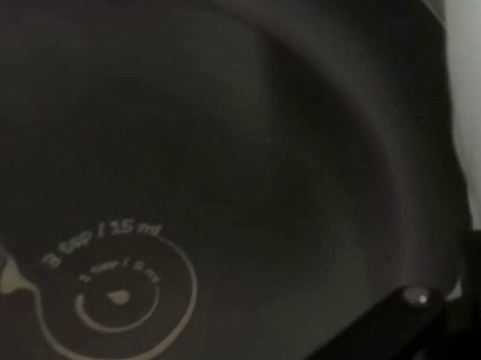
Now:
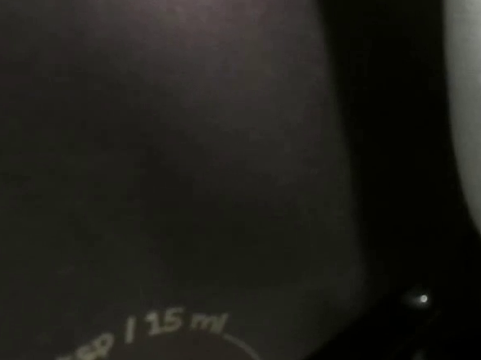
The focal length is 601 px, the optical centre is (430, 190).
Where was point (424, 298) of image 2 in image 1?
on the gripper
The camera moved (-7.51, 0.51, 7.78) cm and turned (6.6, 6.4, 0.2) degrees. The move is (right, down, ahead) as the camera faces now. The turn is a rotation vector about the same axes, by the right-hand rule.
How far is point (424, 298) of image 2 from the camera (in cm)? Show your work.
Same point in image 1: it moves with the camera, so can't triangulate
Depth by eye ≈ 11.9 cm
